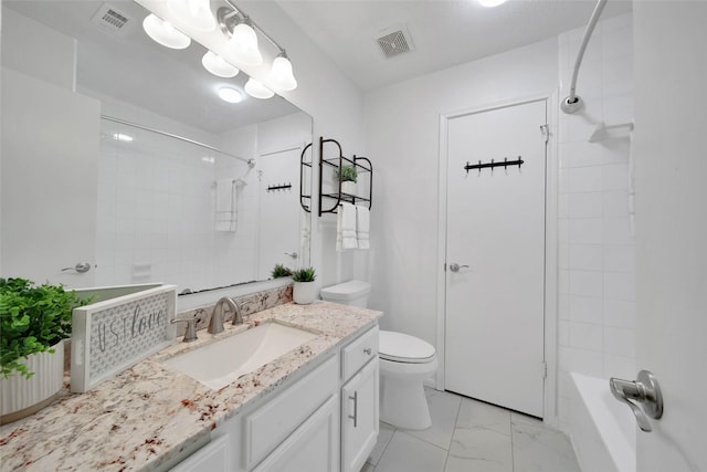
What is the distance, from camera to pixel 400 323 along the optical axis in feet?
7.02

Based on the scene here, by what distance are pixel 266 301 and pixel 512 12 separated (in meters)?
2.13

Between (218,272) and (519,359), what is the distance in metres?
1.93

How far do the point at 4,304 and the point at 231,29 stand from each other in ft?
4.19

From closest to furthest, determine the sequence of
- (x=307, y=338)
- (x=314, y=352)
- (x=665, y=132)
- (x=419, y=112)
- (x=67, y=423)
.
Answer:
(x=665, y=132) < (x=67, y=423) < (x=314, y=352) < (x=307, y=338) < (x=419, y=112)

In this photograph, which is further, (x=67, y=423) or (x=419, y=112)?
(x=419, y=112)

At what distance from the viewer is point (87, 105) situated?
81 cm

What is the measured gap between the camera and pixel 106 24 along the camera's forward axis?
2.85 ft

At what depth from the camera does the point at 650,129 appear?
0.47m

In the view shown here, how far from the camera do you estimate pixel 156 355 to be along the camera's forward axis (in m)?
0.84

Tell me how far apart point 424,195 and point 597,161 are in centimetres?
102

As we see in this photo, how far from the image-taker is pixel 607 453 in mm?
1063

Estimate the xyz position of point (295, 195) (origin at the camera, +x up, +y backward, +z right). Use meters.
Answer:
(0.25, -1.60, -0.36)

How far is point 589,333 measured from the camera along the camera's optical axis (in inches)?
60.7

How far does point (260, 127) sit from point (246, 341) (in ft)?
3.47

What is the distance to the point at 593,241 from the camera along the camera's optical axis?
1.54m

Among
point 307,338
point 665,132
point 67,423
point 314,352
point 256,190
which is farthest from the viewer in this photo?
point 256,190

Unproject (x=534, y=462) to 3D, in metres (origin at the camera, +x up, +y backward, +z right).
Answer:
(-1.18, -1.36, 0.94)

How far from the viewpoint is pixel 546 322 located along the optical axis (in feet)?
5.45

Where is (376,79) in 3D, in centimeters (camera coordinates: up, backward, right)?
(129, -214, 19)

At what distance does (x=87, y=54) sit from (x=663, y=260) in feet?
4.98

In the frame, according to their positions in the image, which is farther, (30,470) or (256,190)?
(256,190)

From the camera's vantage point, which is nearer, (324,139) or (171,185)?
(171,185)
